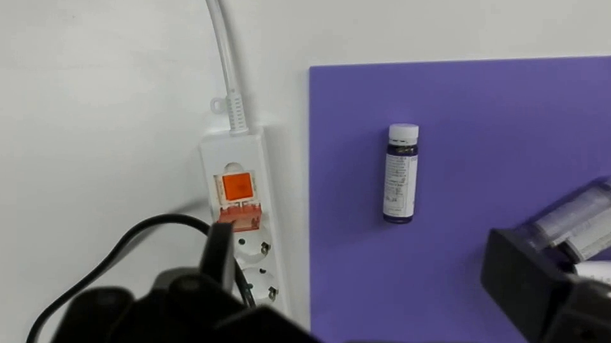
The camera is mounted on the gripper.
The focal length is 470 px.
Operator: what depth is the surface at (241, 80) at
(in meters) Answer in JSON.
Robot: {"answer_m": 0.376}
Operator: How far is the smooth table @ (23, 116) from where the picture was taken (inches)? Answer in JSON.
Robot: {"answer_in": 14.9}
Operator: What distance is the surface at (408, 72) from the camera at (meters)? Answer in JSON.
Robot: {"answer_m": 0.376}
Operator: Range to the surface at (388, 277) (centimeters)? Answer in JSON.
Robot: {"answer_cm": 42.4}
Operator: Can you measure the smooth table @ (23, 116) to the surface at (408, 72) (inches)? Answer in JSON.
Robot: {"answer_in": 12.5}
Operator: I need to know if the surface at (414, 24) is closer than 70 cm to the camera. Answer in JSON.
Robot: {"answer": true}
